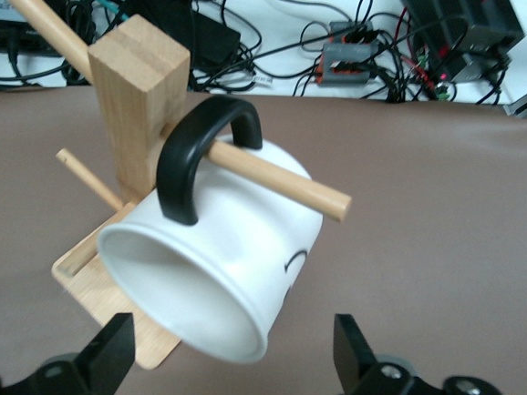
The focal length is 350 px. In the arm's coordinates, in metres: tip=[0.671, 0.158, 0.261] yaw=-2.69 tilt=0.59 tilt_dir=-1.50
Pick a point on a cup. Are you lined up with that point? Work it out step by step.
Cup: pixel (226, 269)
Spot straight below the gripper: (234, 333)
Offset right in the image: about -0.010 m
Offset up in the image: about 0.019 m
Image right, in the arm's axes = (cos(yaw), sin(yaw)) = (cos(-2.69), sin(-2.69)) = (-0.900, -0.436)
Image up, in the arm's axes = (-sin(yaw), cos(yaw)) = (0.436, -0.900)
Move = offset right * image right + offset up * image up = -0.010 * (-0.900, -0.436) + 0.019 * (0.436, -0.900) = (0.017, -0.013) m
New position = tip + move = (0.671, 0.158) + (0.017, -0.013) = (0.688, 0.145) m
Distance to move = sqrt(0.017^2 + (-0.013)^2) = 0.021 m
Lined up (within 0.02 m)? 0.021 >= 0.02, so no
